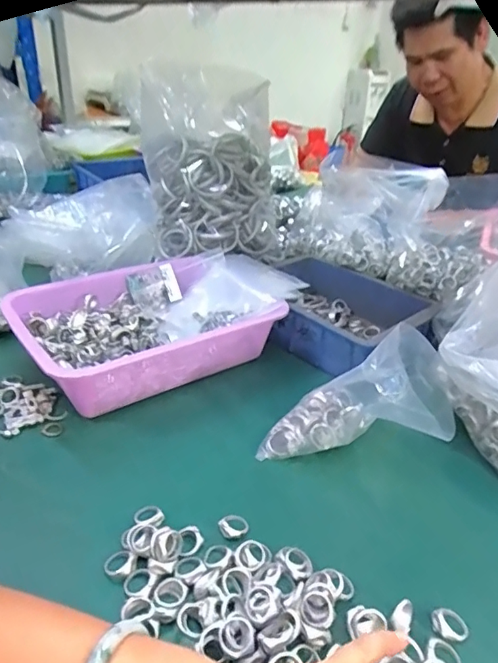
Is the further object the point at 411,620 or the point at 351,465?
the point at 351,465

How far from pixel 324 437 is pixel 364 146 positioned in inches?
40.53

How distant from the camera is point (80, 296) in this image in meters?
0.636

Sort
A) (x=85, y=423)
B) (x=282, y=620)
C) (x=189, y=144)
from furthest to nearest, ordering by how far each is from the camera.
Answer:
(x=189, y=144) → (x=85, y=423) → (x=282, y=620)

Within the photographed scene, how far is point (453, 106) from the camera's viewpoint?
112.1 cm

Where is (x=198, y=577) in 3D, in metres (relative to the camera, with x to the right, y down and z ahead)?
(-0.038, 0.184, 0.368)

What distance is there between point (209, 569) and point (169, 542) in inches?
1.45

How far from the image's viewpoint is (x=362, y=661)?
0.923 feet

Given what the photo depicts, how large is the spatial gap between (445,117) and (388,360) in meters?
0.951

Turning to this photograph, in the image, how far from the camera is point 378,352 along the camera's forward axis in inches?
17.05

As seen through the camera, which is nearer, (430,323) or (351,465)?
(351,465)

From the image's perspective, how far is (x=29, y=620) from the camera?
0.868 feet

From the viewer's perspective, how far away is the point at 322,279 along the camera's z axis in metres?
0.801

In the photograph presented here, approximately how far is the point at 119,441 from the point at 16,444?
3.90 inches

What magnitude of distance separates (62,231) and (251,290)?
0.398 m

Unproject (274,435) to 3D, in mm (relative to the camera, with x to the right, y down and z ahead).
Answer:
(26, 106, 502)

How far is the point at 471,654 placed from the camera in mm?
338

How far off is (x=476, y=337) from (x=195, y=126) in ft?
1.687

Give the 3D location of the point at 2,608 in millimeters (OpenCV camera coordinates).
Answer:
(-132, 149, 265)

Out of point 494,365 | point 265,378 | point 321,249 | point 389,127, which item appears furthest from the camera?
point 389,127

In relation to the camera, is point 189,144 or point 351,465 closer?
point 351,465

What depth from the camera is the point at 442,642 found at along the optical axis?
1.110 feet

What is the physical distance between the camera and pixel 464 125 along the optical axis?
1.152 metres
